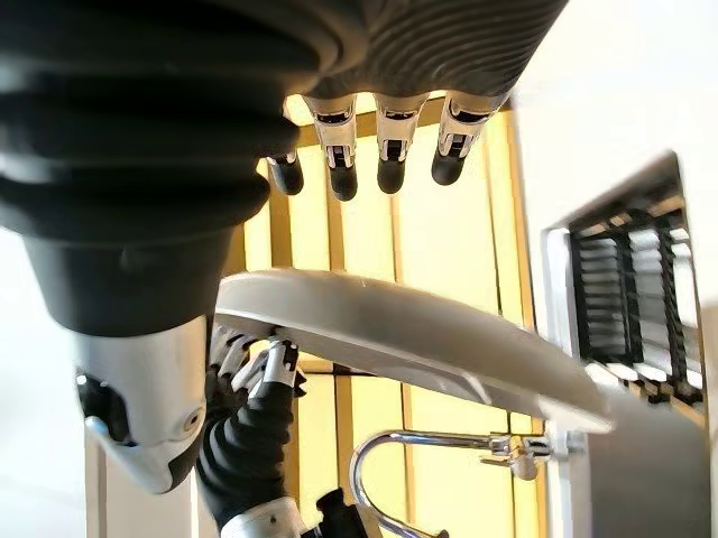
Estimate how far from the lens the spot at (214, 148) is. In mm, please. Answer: 57 millimeters
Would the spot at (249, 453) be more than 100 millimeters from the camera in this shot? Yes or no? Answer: yes
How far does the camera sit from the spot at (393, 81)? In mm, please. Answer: 85 millimeters
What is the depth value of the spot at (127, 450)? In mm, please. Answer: 100 millimeters
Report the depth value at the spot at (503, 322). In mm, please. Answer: 147 millimeters
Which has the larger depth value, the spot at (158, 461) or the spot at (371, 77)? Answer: the spot at (158, 461)
